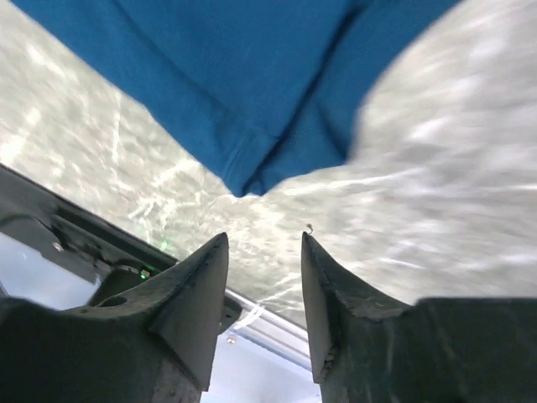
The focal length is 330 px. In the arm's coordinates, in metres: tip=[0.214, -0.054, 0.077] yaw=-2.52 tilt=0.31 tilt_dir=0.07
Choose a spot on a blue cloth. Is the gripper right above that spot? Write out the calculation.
Blue cloth: at (258, 84)
Going straight down, the gripper lands at: (294, 164)
Offset right in the picture ≈ -0.021 m
Offset up in the picture ≈ 0.046 m
Picture right, in the arm's axes = (cos(yaw), sin(yaw)) = (cos(-2.52), sin(-2.52)) = (-0.813, -0.582)
Picture up, in the arm's axes = (-sin(yaw), cos(yaw)) = (0.582, -0.813)
Move = offset right × picture right + offset up × picture up = -0.021 × (-0.813, -0.582) + 0.046 × (0.582, -0.813) = (0.044, -0.025) m
Target = tip + move = (0.214, -0.054) + (0.044, -0.025) = (0.258, -0.079) m
Distance to move = √(0.044² + (-0.025)²) = 0.051 m
Lined up (within 0.02 m)? 0.051 ≥ 0.02, so no
